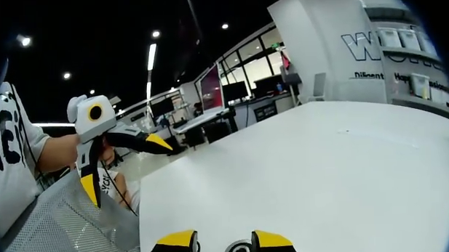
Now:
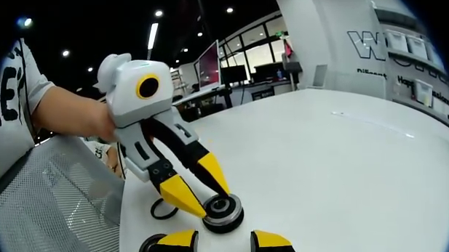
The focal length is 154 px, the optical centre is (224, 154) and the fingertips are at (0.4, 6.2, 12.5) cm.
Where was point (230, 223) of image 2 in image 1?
out of view
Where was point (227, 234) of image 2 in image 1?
out of view
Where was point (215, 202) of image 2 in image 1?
[236, 250]
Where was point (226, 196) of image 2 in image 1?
[244, 243]
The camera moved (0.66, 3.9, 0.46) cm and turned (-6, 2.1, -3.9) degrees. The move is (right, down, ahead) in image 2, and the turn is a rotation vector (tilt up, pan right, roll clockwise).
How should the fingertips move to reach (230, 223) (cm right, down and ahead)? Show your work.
Same point in image 1: out of view, so can't triangulate
Estimated depth ≈ 13.2 cm
Right of the camera ≈ 0.5 cm
Down from the camera ≈ 6.3 cm
From the fingertips = (right, down, depth) - fingertips = (0.5, 6.3, 13.2) - (0.4, 6.2, 12.5) = (0.1, 0.1, 0.7) cm
Would the fingertips close on that exact spot? maybe
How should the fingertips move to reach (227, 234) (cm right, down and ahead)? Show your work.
Same point in image 1: out of view, so can't triangulate
Estimated depth ≈ 13.6 cm
Right of the camera ≈ 0.3 cm
Down from the camera ≈ 7.7 cm
From the fingertips = (right, down, depth) - fingertips = (0.3, 7.7, 13.6) - (0.4, 6.2, 12.5) = (-0.1, 1.5, 1.1) cm
Would the fingertips close on that exact spot? maybe
